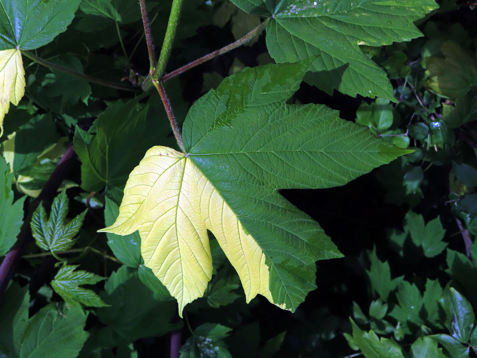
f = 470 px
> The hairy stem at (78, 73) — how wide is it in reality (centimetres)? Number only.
0.2
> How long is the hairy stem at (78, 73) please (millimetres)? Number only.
62
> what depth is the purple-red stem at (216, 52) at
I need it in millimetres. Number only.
221
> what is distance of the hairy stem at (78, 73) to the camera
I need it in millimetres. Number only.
238
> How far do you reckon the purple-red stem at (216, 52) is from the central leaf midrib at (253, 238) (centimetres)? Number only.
8.9
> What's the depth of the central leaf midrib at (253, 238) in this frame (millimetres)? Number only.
209
